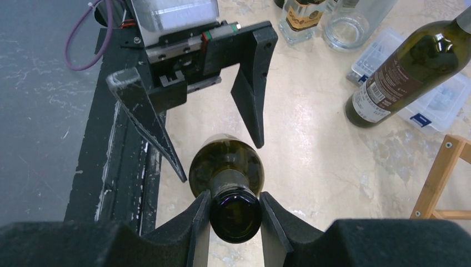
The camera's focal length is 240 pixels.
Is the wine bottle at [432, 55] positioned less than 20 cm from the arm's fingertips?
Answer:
No
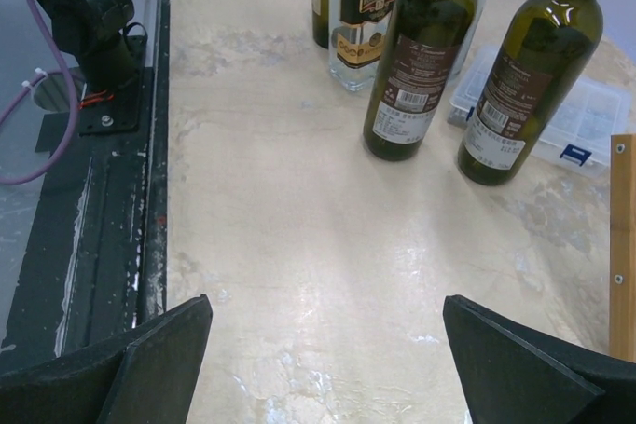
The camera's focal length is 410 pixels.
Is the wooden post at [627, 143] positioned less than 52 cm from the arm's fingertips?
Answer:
Yes
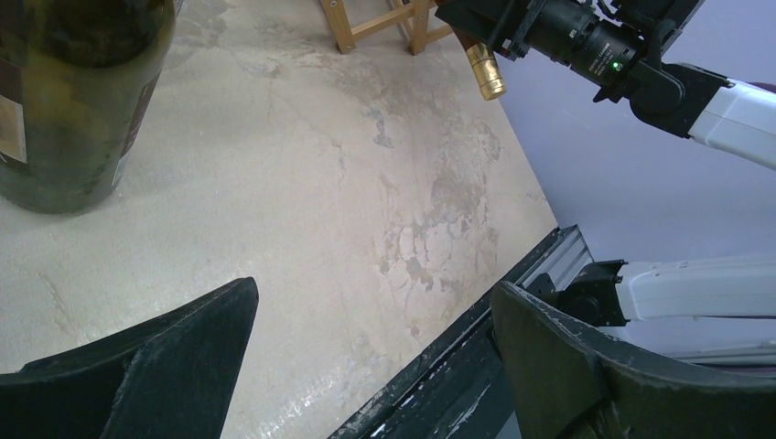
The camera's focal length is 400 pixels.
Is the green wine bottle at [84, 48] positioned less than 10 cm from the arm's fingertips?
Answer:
No
